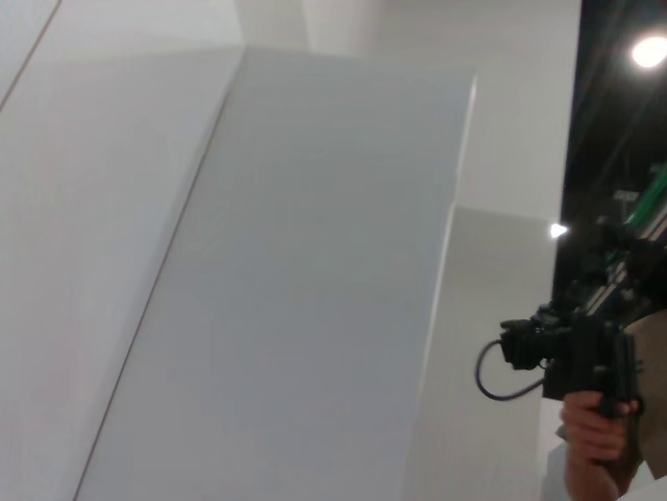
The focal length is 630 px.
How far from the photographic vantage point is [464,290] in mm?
1887

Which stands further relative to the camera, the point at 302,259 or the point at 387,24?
the point at 387,24

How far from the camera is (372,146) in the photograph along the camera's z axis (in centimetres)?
94.5

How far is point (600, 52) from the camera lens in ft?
12.042

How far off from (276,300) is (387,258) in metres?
0.158

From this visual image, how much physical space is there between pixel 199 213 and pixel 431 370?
107.9cm

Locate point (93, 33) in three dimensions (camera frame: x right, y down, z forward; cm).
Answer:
(-23.6, -22.2, 64.9)

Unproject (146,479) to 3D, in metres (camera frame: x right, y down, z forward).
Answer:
(-0.208, 0.262, 0.741)

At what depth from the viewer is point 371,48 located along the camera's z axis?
7.653 feet

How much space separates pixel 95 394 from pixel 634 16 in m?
3.585

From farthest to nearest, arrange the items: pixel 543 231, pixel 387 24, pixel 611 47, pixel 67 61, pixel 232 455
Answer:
pixel 611 47 > pixel 387 24 > pixel 543 231 > pixel 232 455 > pixel 67 61

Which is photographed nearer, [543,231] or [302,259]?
[302,259]

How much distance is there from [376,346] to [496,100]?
5.332ft

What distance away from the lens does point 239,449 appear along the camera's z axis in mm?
747

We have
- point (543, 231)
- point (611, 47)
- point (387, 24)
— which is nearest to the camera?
point (543, 231)

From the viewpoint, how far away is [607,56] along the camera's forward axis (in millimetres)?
3679

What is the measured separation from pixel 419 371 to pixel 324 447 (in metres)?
0.146

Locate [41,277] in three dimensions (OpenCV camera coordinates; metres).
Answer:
(-0.277, 0.023, 0.621)

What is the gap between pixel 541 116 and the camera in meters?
2.146

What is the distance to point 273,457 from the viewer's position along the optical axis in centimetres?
74.1

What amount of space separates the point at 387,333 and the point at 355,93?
1.326 ft

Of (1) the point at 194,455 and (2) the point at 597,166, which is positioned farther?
(2) the point at 597,166

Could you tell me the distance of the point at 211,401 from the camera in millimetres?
773
